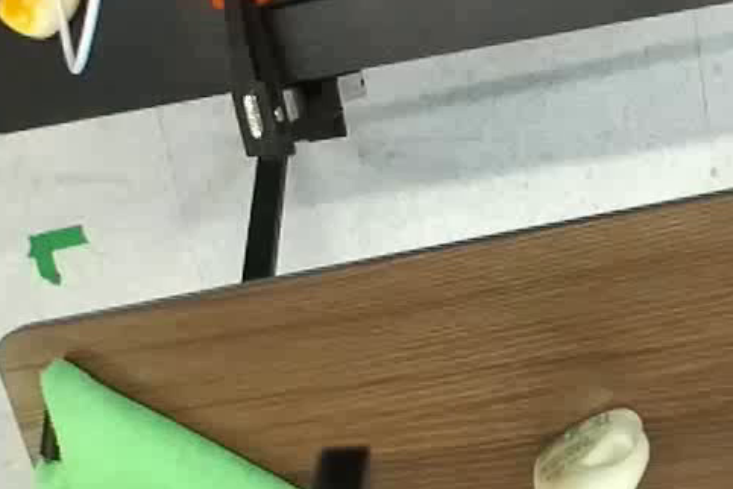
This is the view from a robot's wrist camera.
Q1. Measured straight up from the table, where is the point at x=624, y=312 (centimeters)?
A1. 0.0

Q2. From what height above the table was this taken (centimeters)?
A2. 54.7

